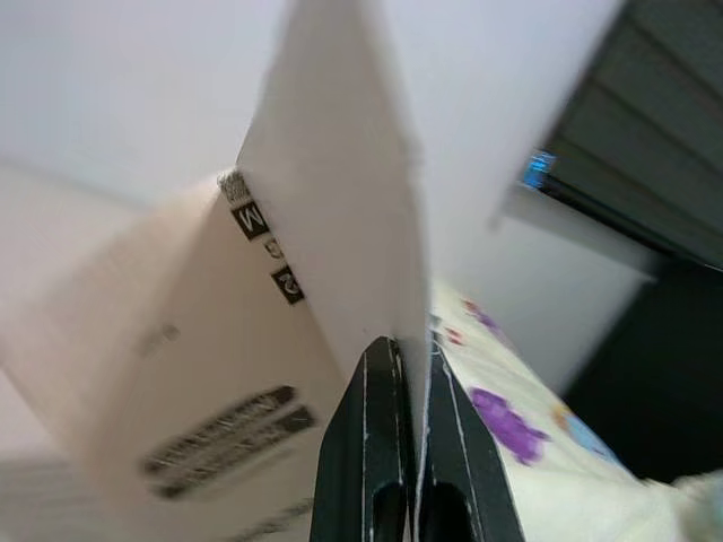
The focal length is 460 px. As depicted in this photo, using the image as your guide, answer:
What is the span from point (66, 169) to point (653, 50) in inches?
46.96

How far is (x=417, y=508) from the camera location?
0.226 feet

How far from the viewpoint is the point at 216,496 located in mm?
132

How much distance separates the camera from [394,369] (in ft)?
0.285

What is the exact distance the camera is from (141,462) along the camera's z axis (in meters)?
0.135

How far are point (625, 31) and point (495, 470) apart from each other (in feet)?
3.736

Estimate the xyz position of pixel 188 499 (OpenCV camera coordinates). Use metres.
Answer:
(-0.051, 0.067, 0.133)

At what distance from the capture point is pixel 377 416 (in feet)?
0.249

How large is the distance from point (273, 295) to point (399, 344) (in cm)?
5.6

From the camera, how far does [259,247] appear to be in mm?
140

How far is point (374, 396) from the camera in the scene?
8.0 cm

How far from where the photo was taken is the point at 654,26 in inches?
37.39

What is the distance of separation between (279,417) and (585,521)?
1.316ft

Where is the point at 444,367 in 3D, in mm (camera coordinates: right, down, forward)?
(15, 19, 88)

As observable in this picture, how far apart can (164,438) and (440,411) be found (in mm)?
95

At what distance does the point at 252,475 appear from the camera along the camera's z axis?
0.432 ft

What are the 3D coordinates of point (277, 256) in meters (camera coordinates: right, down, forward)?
(-0.026, -0.004, 0.139)
